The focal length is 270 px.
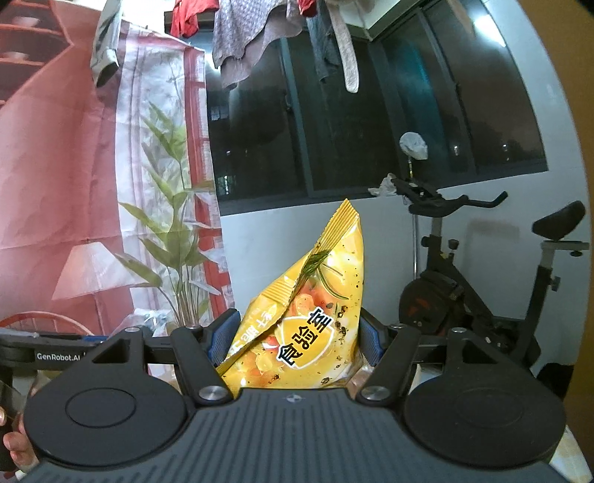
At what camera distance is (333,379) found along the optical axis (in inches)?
3.89

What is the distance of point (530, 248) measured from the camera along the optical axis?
0.879 metres

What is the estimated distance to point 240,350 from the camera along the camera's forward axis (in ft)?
0.330

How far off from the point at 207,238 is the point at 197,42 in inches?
49.60

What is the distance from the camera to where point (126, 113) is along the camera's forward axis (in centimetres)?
61.8

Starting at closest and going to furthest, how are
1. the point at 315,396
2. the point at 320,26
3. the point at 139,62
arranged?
the point at 315,396 < the point at 139,62 < the point at 320,26

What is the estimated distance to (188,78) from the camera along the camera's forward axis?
82.1cm

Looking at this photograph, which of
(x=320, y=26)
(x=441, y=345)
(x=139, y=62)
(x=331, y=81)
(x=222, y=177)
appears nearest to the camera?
(x=441, y=345)

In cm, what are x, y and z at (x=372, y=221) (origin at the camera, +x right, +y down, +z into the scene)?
(43.7, -13.2, 148.6)

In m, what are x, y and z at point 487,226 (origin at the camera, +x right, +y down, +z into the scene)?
(0.934, -0.094, 1.101)

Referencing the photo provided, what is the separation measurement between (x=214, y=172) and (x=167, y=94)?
603 mm

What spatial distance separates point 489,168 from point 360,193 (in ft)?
2.480

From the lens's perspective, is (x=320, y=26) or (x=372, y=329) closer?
(x=372, y=329)

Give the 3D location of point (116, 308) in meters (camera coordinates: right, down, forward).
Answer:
(-0.436, 0.154, 0.573)

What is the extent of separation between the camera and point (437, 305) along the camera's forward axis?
45.33 inches

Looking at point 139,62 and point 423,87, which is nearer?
point 139,62

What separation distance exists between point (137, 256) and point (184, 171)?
314 millimetres

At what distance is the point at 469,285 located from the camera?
1.012 m

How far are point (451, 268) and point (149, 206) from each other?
1.188 meters

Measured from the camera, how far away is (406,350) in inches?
2.93

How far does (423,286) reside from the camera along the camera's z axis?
1233 millimetres

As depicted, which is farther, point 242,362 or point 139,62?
point 139,62

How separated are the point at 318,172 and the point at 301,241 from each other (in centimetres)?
43.6
